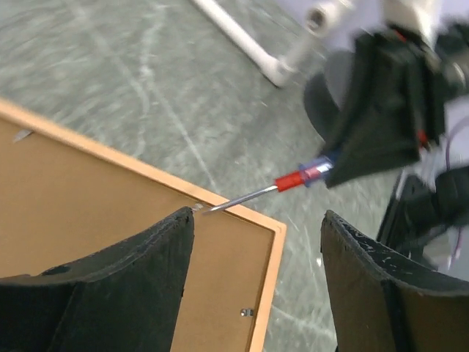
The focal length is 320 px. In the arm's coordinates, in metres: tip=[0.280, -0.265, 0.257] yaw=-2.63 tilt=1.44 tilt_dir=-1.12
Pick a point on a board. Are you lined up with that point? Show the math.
Board: at (50, 183)
Spot straight below the gripper: (170, 297)
Error right in the image ≈ -0.139 m
Error up in the image ≈ 0.098 m
Image right, in the arm's axes = (cos(yaw), sin(yaw)) = (cos(-2.63), sin(-2.63)) = (-0.872, -0.490)
Image up, in the arm's axes = (-sin(yaw), cos(yaw)) = (0.490, -0.872)
Move = error right × image right + error up × image up = -0.139 × (-0.872, -0.490) + 0.098 × (0.490, -0.872) = (0.169, -0.017) m
Target = tip + move = (0.280, -0.265) + (0.169, -0.017) = (0.449, -0.282) m
Distance to move = √(0.169² + (-0.017)²) = 0.170 m
Lined up (within 0.02 m)? 0.170 ≥ 0.02, so no
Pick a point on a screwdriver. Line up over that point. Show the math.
Screwdriver: at (311, 172)
Spot straight below the gripper: (170, 297)
Error right in the image ≈ 0.078 m
Error up in the image ≈ 0.084 m
Image right, in the arm's axes = (cos(yaw), sin(yaw)) = (cos(-2.63), sin(-2.63)) = (-0.872, -0.490)
Image up, in the arm's axes = (-sin(yaw), cos(yaw)) = (0.490, -0.872)
Move = error right × image right + error up × image up = 0.078 × (-0.872, -0.490) + 0.084 × (0.490, -0.872) = (-0.027, -0.111) m
Target = tip + move = (0.280, -0.265) + (-0.027, -0.111) = (0.253, -0.376) m
Distance to move = √((-0.027)² + (-0.111)²) = 0.114 m
Lined up before moving (within 0.02 m)? 0.114 ≥ 0.02, so no
